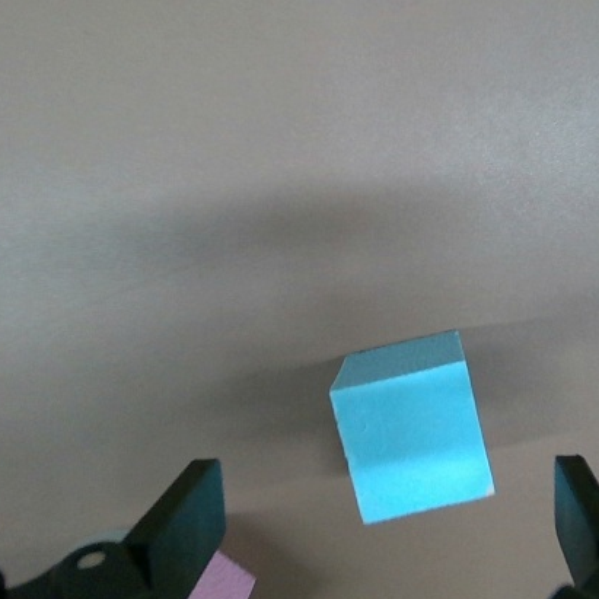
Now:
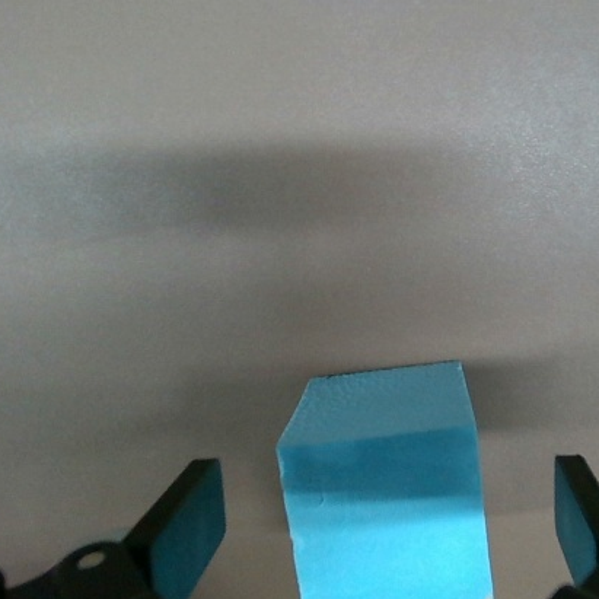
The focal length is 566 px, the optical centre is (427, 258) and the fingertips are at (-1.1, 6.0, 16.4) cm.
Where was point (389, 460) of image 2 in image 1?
[409, 393]
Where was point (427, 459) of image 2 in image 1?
[436, 389]
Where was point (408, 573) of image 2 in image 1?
[431, 474]
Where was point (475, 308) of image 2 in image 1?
[464, 288]
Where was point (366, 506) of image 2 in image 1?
[396, 427]
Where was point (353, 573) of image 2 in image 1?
[392, 478]
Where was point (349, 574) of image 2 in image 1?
[389, 479]
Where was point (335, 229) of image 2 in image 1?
[353, 241]
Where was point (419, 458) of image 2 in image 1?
[429, 390]
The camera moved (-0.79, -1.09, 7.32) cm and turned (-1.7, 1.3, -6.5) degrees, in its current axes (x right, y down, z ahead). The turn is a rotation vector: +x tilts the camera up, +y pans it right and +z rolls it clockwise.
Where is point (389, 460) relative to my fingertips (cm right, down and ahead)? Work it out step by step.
Match in image 1: (409, 393)
Lens distortion: small
With the camera's turn undone = (409, 393) rotated by (1.7, -1.3, 6.5) degrees = (382, 372)
Parallax in y = 372 − 460 = -88 px
Pixels from centre = 372 − 258 = 114 px
Depth = (focal length × move down − pixels from centre × move ahead) ÷ parallax = (566 × (-1.09) − 114 × 7.32) ÷ (-88) = (-616.94 − 834.48) ÷ (-88) = -1451.42 ÷ (-88) = 16.5 cm
Right of the camera = (x − centre x) × depth ÷ focal length = (389 − 427) × 16.5 ÷ 566 = -1.1 cm
Down from the camera = (y − centre y) × depth ÷ focal length = (460 − 258) × 16.5 ÷ 566 = 5.9 cm
Offset = (right, down, depth) − fingertips = (-1.1, 5.9, 16.5) − (-1.1, 6.0, 16.4) = (0.0, -0.1, 0.1) cm
If I closed now, would that point be between the fingertips? yes
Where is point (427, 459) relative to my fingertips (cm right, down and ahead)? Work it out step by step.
Match in image 1: (436, 389)
Lens distortion: small
With the camera's turn undone = (436, 389) rotated by (1.7, -1.3, 6.5) degrees = (409, 371)
Parallax in y = 371 − 459 = -88 px
Pixels from centre = 371 − 258 = 113 px
Depth = (focal length × move down − pixels from centre × move ahead) ÷ parallax = (566 × (-1.09) − 113 × 7.32) ÷ (-88) = (-616.94 − 827.16) ÷ (-88) = -1444.1 ÷ (-88) = 16.4 cm
Right of the camera = (x − centre x) × depth ÷ focal length = (427 − 427) × 16.4 ÷ 566 = 0.0 cm
Down from the camera = (y − centre y) × depth ÷ focal length = (459 − 258) × 16.4 ÷ 566 = 5.8 cm
Offset = (right, down, depth) − fingertips = (0.0, 5.8, 16.4) − (-1.1, 6.0, 16.4) = (1.1, -0.2, 0.0) cm
If I closed now, would that point be between the fingertips? yes
